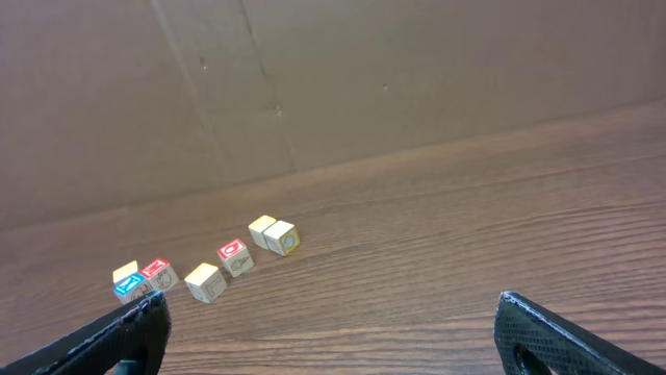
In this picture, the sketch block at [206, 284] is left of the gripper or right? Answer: My answer: left.
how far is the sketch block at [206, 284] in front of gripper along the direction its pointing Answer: That'd be 9.0 in.
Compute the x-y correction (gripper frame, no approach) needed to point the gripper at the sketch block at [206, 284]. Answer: The gripper should go 5.6 in to the left and 7.4 in down.
